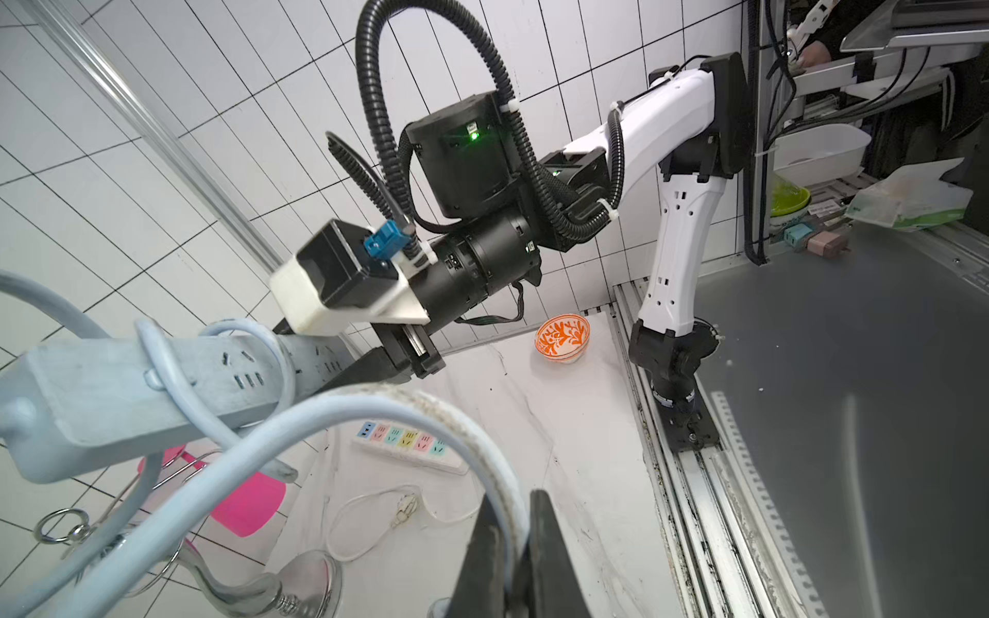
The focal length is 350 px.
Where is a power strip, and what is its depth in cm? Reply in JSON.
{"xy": [410, 445], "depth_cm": 64.7}
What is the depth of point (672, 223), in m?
0.445
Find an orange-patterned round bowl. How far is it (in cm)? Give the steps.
Location: (564, 333)
Opposite edges: (536, 334), (588, 341)
Apparent size = sqrt((588 - 536)^2 + (341 - 334)^2) = 52 px
True size ≈ 10.5 cm
Distance = focal length * true size / apparent size = 350 * 10.5 / 52 = 70.7 cm
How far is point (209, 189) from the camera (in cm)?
66.8
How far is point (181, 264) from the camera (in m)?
0.622
